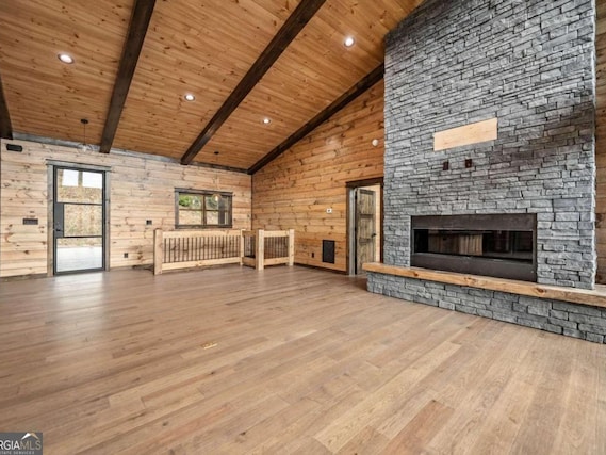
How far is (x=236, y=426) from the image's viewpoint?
4.87 feet

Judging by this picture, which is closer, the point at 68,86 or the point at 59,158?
the point at 68,86

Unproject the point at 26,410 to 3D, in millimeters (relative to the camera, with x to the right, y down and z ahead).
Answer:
(-1537, 1021, 1643)

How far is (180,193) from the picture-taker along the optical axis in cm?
744

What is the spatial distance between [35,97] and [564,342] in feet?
25.1

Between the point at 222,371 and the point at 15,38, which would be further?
the point at 15,38

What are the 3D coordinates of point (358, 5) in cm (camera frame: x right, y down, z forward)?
(75, -295, 372)

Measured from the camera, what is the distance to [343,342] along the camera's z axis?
2.47m

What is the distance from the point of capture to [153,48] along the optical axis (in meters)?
4.00

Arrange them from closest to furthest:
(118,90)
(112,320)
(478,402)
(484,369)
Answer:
(478,402), (484,369), (112,320), (118,90)

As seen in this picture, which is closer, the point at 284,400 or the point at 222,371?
the point at 284,400

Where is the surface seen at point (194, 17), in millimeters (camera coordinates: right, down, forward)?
(-1376, -2683, 3668)

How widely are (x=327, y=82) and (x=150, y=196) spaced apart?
4867 millimetres

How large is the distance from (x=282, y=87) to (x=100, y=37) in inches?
104

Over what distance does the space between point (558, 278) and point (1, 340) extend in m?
5.29

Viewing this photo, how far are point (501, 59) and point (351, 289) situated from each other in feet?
11.6

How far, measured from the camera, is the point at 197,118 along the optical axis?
580 cm

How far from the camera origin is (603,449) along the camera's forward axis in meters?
1.27

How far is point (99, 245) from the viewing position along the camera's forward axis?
650 cm

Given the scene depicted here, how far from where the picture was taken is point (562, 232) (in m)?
2.72

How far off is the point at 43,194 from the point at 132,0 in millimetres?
4324

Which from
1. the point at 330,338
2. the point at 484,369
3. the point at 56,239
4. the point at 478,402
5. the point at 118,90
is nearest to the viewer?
the point at 478,402

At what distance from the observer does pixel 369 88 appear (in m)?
5.35
